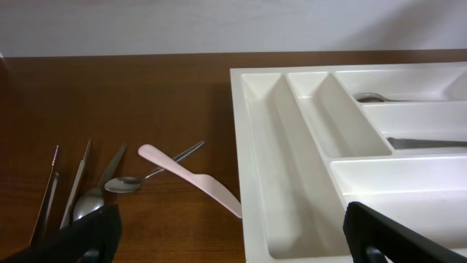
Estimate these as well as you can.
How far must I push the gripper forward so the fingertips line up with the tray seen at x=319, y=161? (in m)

Estimated 0.149 meters.

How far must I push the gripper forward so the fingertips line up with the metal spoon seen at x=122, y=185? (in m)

Estimated 0.152 meters.

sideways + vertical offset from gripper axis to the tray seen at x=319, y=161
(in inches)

The gripper should go 3.7 inches to the right and 2.8 inches down.

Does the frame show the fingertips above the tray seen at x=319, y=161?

No.

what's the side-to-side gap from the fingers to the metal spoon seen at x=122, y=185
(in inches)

Maybe 5.2 inches to the left.

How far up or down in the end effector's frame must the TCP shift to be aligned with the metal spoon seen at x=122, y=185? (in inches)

Shift 4.2 inches down.

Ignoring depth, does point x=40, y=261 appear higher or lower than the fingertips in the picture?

In the picture, point x=40, y=261 appears lower than the fingertips.

